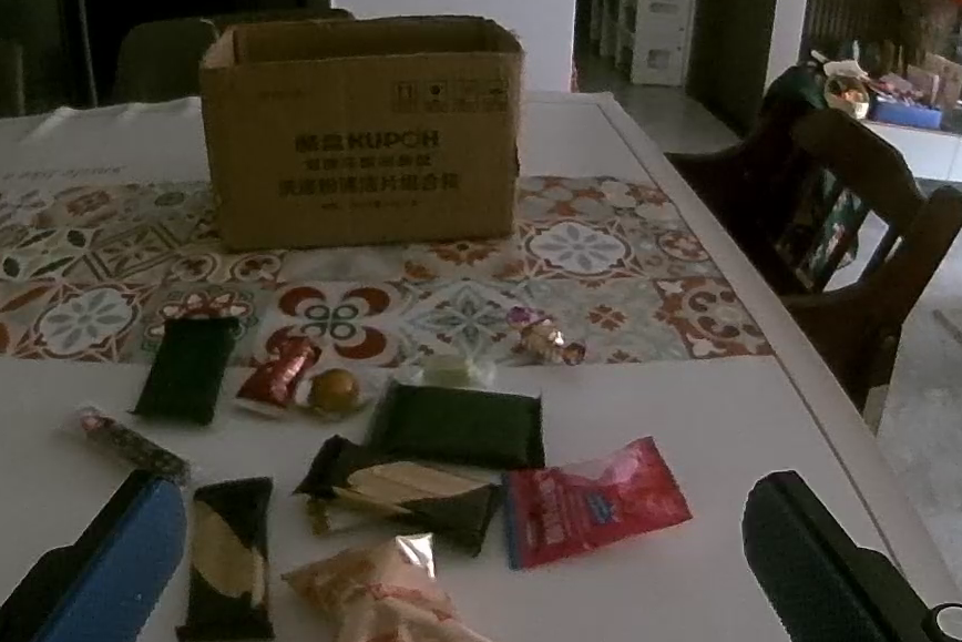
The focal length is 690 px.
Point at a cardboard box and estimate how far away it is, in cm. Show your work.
Pixel: (346, 130)
Edges: (206, 138), (517, 123)
Apparent size = √((517 - 206)² + (138 - 123)²) = 311 px
Real size ≈ 22.3 cm
Distance = focal length × real size / apparent size = 690 × 22.3 / 311 = 49.5 cm
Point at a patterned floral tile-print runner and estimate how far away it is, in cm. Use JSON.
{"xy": [81, 275], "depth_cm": 47.8}
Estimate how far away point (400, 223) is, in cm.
51.5
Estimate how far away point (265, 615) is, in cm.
24.4
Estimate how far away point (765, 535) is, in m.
0.095
